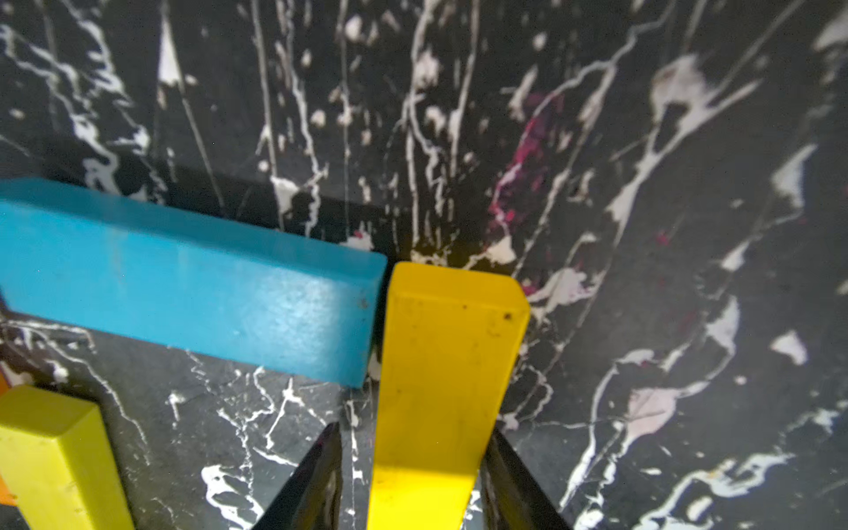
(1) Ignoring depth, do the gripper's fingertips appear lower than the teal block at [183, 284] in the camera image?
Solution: yes
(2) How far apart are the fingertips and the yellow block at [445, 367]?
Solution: 0.042 metres
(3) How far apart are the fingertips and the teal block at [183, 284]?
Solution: 0.076 metres
